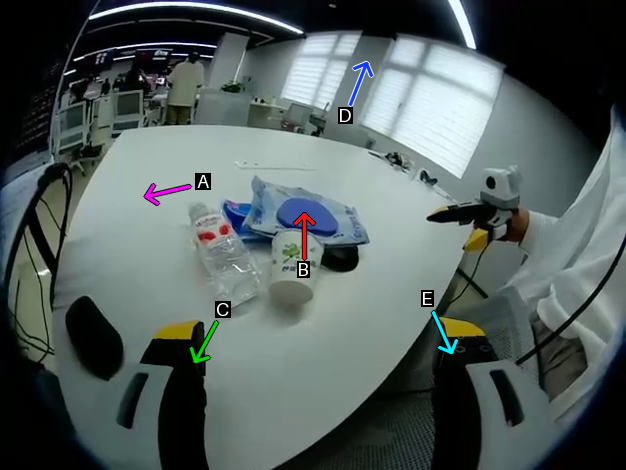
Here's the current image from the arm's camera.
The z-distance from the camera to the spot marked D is 240 centimetres.
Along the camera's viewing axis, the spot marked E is 7 centimetres out.
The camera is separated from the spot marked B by 35 centimetres.
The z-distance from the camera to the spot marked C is 6 centimetres.
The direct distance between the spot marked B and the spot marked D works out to 346 centimetres.
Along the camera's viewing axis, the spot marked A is 30 centimetres out.
